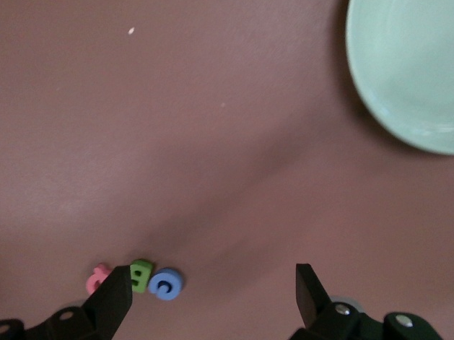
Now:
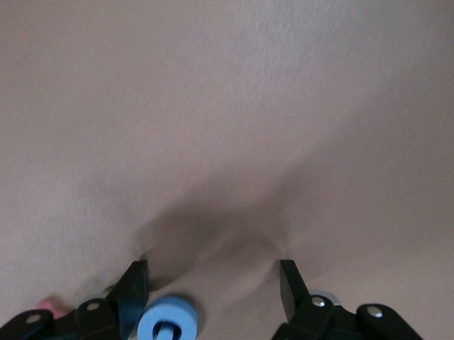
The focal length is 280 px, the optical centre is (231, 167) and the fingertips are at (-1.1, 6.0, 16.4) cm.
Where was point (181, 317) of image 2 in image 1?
[173, 280]
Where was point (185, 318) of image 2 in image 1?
[175, 281]
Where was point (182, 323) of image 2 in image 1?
[173, 283]
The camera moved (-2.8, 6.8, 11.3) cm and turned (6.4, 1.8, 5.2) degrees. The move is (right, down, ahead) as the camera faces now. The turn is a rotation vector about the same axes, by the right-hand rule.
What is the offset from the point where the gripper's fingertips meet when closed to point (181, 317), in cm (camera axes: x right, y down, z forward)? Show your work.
Match in image 1: (173, 280)
Lens distortion: small
Corrected for the turn = (173, 280) rotated by (-6.4, -1.8, -5.2) degrees = (173, 325)
Shift in x = 173 - 181 = -8 px, too small to triangulate
Depth by eye ≈ 14.8 cm
Right of the camera = (x - centre x) * depth / focal length = (181 - 231) * 14.8 / 280 = -2.6 cm
Down from the camera = (y - centre y) * depth / focal length = (317 - 167) * 14.8 / 280 = 7.9 cm
From the fingertips = (right, down, depth) - fingertips = (-2.6, 7.9, 14.8) - (-1.1, 6.0, 16.4) = (-1.5, 1.9, -1.6) cm
Between the fingers? maybe
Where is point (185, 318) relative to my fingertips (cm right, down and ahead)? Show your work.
Match in image 1: (175, 281)
Lens distortion: small
Corrected for the turn = (175, 281) rotated by (-6.4, -1.8, -5.2) degrees = (175, 326)
Shift in x = 175 - 185 = -10 px
Pixels from centre = 175 - 231 = -56 px
Depth = (focal length * move right - pixels from centre * move ahead) / shift = (280 * (-2.8) - (-56) * 11.3) / (-10) = (-784 - (-632.8)) / (-10) = -151.2 / (-10) = 15.1 cm
Right of the camera = (x - centre x) * depth / focal length = (185 - 231) * 15.1 / 280 = -2.5 cm
Down from the camera = (y - centre y) * depth / focal length = (318 - 167) * 15.1 / 280 = 8.1 cm
From the fingertips = (right, down, depth) - fingertips = (-2.5, 8.1, 15.1) - (-1.1, 6.0, 16.4) = (-1.4, 2.1, -1.3) cm
Between the fingers? no
